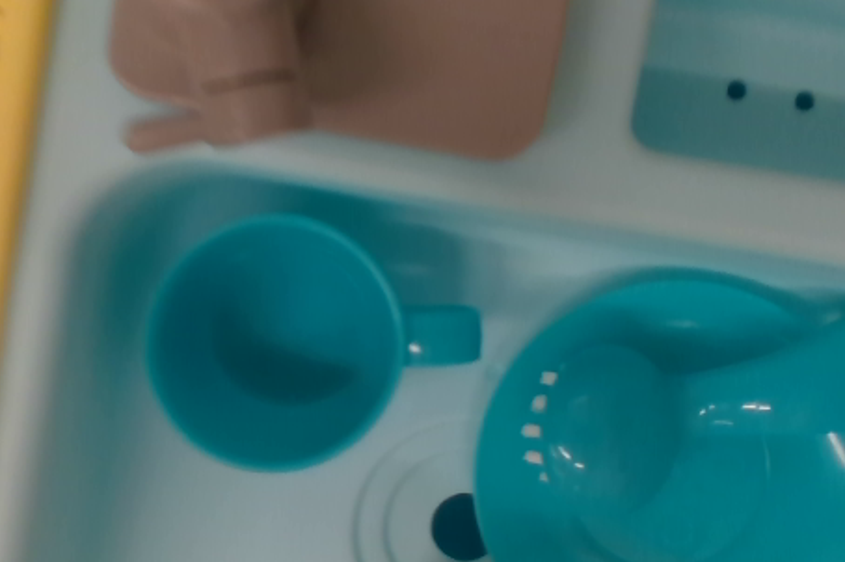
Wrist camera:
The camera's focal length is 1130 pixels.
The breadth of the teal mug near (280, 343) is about 6 cm.
